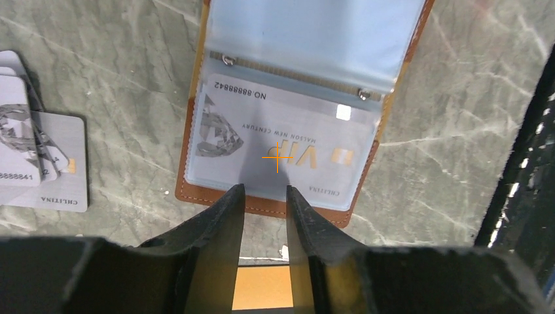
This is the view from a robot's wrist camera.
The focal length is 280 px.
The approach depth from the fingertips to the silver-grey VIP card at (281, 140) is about 1.9cm.
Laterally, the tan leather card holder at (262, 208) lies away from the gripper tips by 0.2cm to the left.
